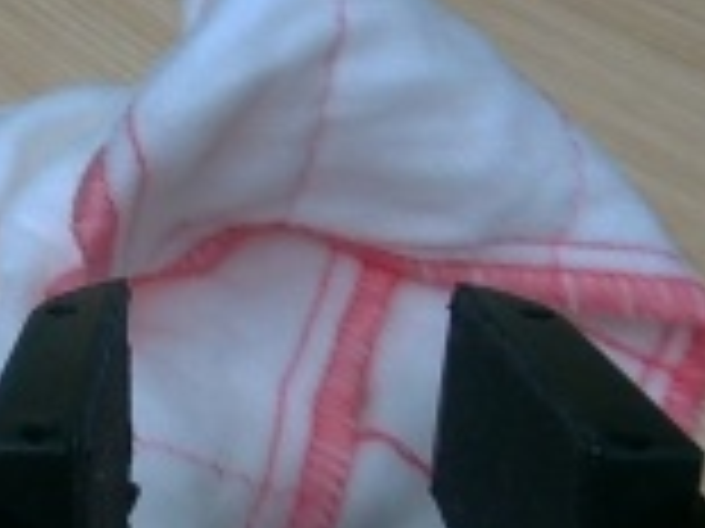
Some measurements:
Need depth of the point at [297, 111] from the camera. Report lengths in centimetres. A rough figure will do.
roughly 14 centimetres
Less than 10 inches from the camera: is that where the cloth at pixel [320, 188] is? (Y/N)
Y
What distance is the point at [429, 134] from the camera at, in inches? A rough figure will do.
roughly 6 inches
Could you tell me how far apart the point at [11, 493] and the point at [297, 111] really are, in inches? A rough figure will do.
roughly 3 inches
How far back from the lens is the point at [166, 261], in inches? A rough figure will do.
roughly 6 inches
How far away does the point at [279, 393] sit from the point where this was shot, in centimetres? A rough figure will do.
roughly 16 centimetres
